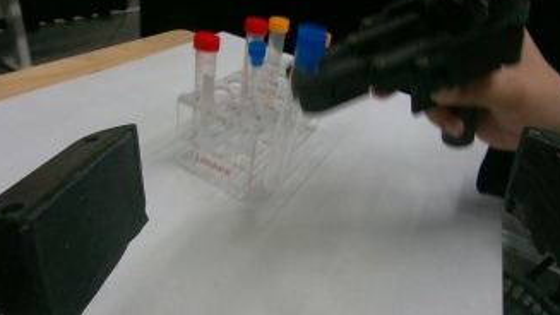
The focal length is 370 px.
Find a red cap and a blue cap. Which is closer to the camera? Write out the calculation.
Red cap: at (204, 36), depth ≈ 29.4 cm
Blue cap: at (310, 31), depth ≈ 19.9 cm
Comparison: 19.9 < 29.4
Closer to the camera: blue cap
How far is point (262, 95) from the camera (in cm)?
35.5
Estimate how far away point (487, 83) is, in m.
0.219
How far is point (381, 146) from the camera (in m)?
0.444
